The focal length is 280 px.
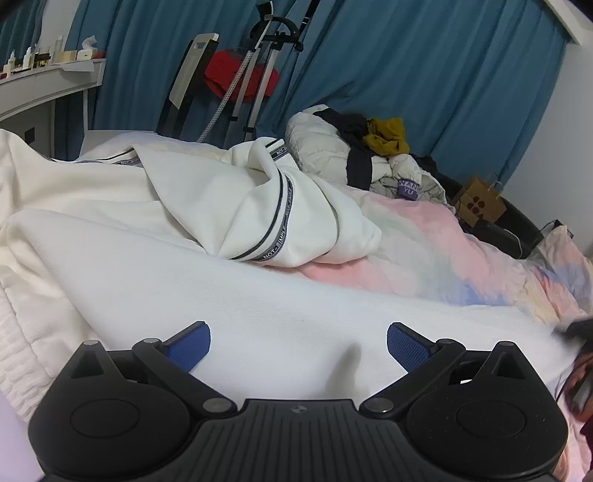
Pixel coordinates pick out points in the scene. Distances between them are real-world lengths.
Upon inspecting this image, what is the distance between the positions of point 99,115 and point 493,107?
2649mm

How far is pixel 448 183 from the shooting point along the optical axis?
5.543 ft

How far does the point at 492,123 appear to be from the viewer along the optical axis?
144.9 centimetres

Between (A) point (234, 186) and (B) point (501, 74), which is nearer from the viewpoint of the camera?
(A) point (234, 186)

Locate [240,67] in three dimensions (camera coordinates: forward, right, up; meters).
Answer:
(1.060, -0.281, 0.887)

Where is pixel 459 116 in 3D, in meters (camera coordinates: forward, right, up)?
(1.430, 1.041, 0.920)

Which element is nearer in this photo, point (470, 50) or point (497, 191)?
point (470, 50)

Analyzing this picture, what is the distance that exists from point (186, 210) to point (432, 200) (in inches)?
48.93

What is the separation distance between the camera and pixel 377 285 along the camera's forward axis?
1.344 feet

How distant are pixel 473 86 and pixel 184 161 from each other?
186.7 cm

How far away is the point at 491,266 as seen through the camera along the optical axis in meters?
0.658

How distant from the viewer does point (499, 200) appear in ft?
4.874

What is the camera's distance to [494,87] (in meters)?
1.272

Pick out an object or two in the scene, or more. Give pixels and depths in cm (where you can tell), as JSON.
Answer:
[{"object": "bed before blue curtains", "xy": [426, 74], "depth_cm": 129.6}, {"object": "white zip jacket", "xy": [259, 297]}, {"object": "paper bag", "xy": [482, 204], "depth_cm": 155.8}, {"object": "pastel bedsheet", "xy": [426, 252], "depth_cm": 53.8}, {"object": "white shelf", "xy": [48, 85]}]

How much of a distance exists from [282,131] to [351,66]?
567mm

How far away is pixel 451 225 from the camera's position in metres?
0.665

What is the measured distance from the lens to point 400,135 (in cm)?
126.8

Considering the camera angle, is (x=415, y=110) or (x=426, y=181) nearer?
(x=426, y=181)
